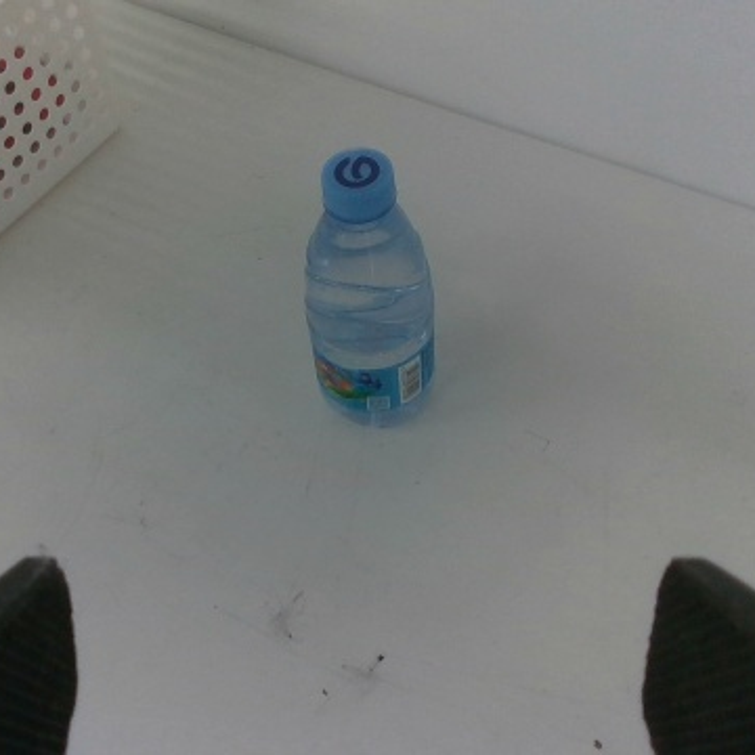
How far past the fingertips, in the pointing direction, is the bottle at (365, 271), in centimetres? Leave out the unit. 32.6
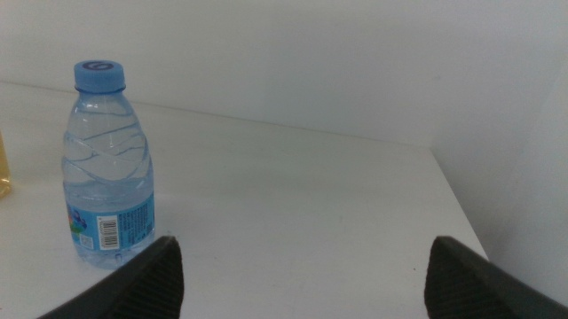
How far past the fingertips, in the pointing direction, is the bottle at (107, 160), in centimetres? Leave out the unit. 16.9
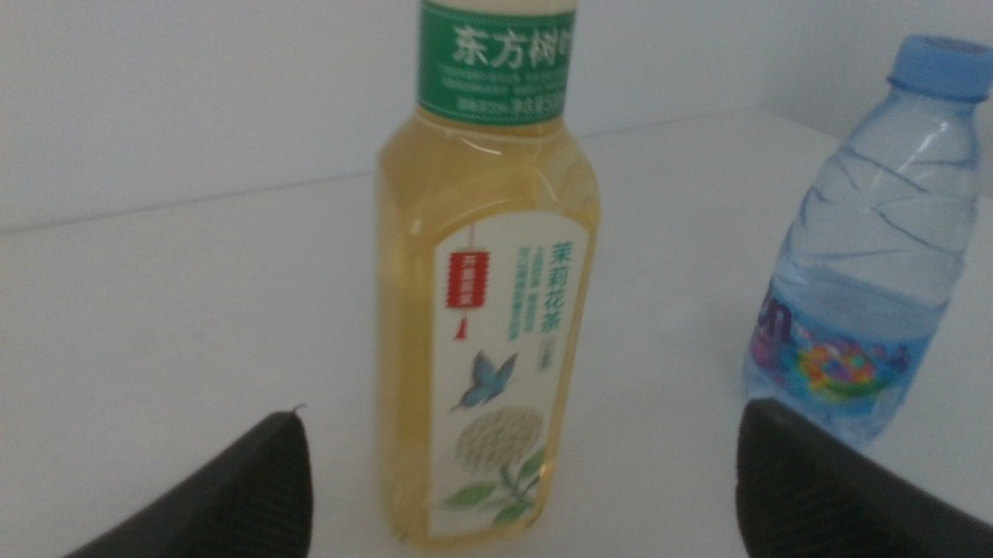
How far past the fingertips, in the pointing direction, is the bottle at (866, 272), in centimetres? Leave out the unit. 14.0
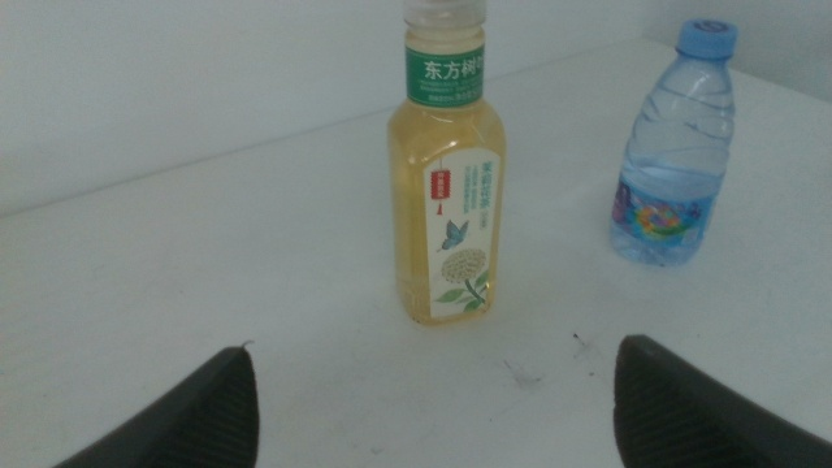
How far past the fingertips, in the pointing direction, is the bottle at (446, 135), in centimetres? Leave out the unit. 19.3
